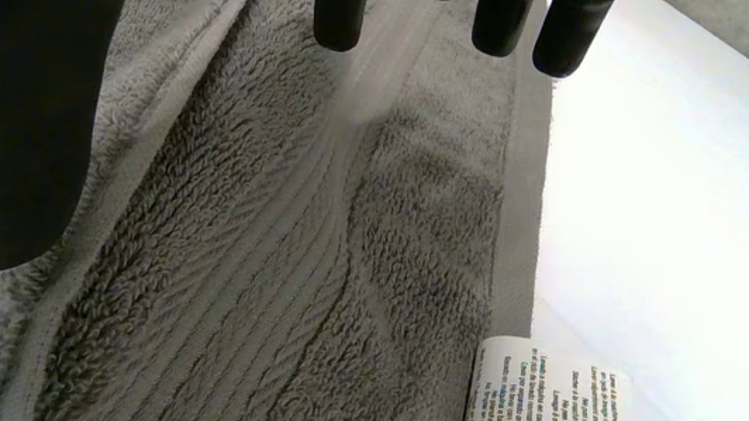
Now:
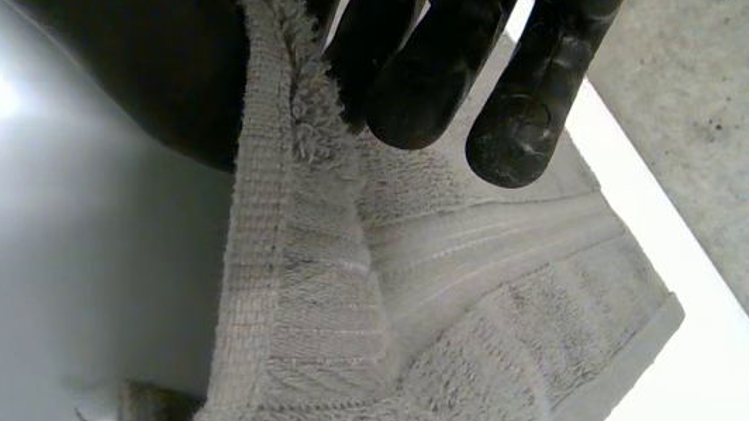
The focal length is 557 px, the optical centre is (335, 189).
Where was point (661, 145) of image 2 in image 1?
out of view
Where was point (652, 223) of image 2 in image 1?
[688, 52]
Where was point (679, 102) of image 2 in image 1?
out of view
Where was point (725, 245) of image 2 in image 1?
out of view
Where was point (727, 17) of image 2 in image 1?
out of view
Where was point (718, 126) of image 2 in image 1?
out of view
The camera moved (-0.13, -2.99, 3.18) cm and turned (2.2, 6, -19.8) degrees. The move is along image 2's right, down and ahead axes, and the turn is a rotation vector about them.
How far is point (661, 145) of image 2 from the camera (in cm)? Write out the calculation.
Match in image 1: out of view, so can't triangulate
Depth by eye ≈ 60.5 cm
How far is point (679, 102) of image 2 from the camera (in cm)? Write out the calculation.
Match in image 1: out of view, so can't triangulate
Depth by eye ≈ 58.9 cm
